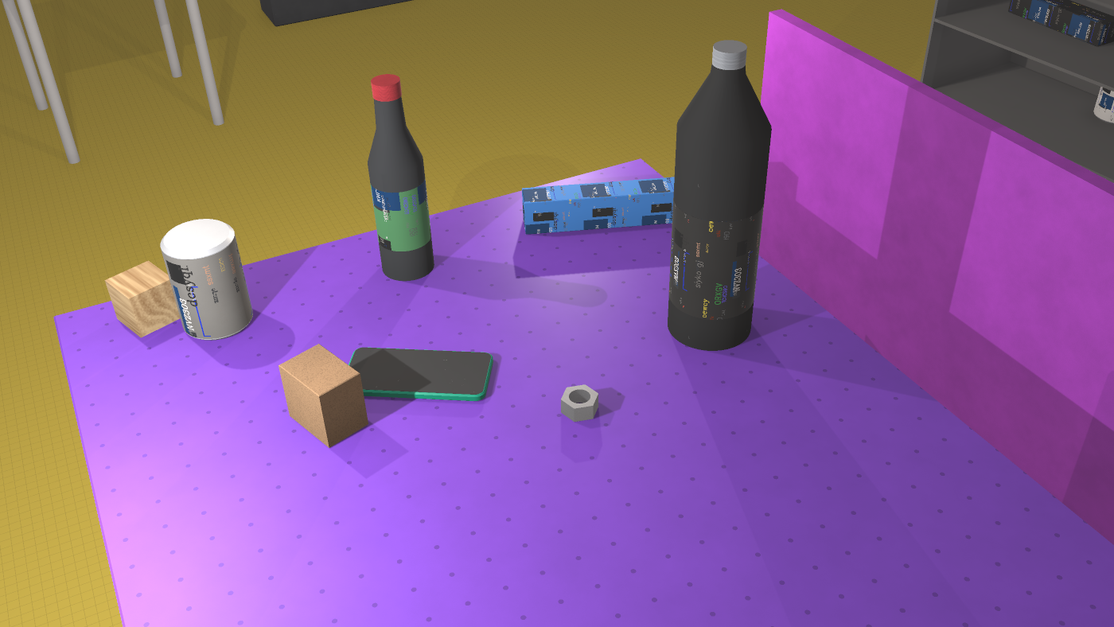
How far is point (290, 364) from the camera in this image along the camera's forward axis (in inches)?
39.94

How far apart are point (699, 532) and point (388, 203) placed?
0.500m

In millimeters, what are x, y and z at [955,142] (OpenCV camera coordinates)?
(442, -189, 1208)

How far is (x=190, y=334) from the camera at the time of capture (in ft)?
3.782

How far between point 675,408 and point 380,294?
371 millimetres

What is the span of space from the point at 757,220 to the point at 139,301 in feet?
2.103

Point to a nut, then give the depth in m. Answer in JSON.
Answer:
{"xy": [579, 409], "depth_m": 1.029}

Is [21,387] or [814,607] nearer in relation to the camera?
[814,607]

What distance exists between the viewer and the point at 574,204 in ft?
4.241

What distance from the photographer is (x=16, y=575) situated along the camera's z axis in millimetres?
1688

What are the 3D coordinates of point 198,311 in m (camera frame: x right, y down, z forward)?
(-0.371, -0.002, 1.127)

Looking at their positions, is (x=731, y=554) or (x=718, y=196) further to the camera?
(x=718, y=196)

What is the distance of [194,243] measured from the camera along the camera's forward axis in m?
1.104

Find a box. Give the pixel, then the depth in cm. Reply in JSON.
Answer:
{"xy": [324, 395], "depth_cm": 98.1}

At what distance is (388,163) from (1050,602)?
74.6cm

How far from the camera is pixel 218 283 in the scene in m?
1.115

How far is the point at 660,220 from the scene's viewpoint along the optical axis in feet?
4.327

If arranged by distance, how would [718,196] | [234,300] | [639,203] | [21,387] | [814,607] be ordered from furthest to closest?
[21,387] > [639,203] > [234,300] > [718,196] > [814,607]

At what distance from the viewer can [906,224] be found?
51.94 inches
